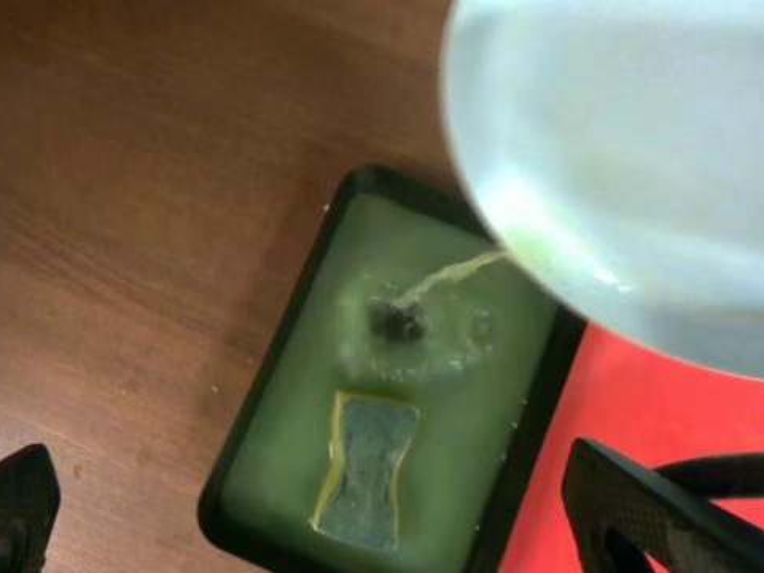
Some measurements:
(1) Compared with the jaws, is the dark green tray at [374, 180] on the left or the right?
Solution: Right
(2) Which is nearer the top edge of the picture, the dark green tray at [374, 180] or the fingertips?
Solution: The dark green tray at [374, 180]
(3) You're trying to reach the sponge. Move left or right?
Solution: Right
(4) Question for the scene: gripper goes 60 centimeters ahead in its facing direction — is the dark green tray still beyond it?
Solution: No
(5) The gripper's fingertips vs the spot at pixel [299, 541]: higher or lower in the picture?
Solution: Higher
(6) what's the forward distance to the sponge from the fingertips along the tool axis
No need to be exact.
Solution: 17 centimeters
